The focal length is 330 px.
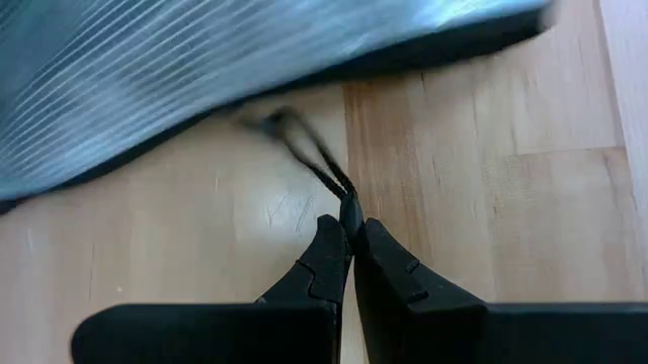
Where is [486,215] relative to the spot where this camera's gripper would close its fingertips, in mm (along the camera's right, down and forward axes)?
(48, -7, 6)

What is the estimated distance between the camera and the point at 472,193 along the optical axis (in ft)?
0.383

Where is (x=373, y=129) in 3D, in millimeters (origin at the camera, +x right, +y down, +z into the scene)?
(20, -20, 125)

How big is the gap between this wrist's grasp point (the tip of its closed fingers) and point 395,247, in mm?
28

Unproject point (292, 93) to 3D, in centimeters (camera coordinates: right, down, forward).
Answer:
(-1.1, -3.6, 13.2)

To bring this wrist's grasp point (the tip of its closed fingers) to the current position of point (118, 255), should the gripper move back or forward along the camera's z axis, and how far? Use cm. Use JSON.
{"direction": "forward", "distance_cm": 2.8}

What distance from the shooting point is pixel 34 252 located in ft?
0.474

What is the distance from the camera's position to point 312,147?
12.9 centimetres

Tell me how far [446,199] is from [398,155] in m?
0.023

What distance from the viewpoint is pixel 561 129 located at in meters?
0.114

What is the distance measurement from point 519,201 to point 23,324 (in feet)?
0.677

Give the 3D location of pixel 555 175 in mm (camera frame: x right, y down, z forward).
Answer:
(82, -3, 113)

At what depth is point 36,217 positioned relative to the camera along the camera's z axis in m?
0.147

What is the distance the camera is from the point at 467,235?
116 mm

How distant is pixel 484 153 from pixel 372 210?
4.5 centimetres

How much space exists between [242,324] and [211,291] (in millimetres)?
103

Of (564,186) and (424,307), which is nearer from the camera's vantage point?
(424,307)

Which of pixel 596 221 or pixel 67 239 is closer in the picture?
pixel 596 221

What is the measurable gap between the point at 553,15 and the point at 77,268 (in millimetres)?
214

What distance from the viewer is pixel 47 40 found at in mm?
133

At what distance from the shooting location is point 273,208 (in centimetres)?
12.8

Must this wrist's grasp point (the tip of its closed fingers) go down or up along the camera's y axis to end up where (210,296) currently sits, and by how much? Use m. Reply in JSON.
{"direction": "down", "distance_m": 0.026}

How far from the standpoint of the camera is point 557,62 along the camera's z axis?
0.384ft

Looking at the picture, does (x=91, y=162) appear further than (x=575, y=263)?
Yes

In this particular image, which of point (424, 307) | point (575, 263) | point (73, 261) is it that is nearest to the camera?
point (424, 307)

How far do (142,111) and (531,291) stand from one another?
0.526 feet

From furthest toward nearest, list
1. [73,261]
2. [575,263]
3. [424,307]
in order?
[73,261] > [575,263] > [424,307]
